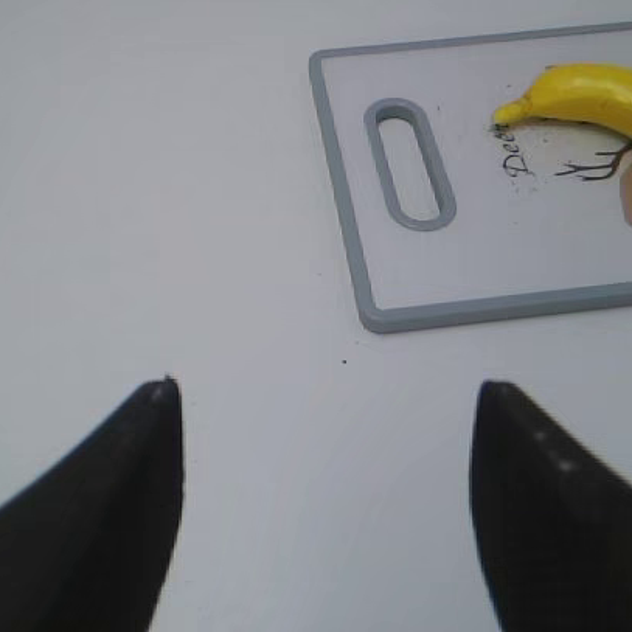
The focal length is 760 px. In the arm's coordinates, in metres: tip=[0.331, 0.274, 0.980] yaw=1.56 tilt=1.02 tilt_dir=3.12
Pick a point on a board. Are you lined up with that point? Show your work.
Board: pixel (342, 197)
Going straight down, the gripper lands: below the picture
Error right in the picture ~ 0.016 m
Error up in the picture ~ 0.242 m
Picture right, in the arm's axes = (cos(yaw), sin(yaw)) = (cos(1.56), sin(1.56)) = (0.011, 1.000)
Picture up, in the arm's axes = (-sin(yaw), cos(yaw)) = (-1.000, 0.011)
Move = error right * picture right + error up * picture up = 0.016 * (0.011, 1.000) + 0.242 * (-1.000, 0.011) = (-0.242, 0.019) m
New position = tip + move = (0.331, 0.274) + (-0.242, 0.019) = (0.089, 0.293) m
Length of the move = sqrt((-0.242)**2 + 0.019**2) = 0.243 m
Lined up (within 0.02 m)? 0.243 >= 0.02, so no
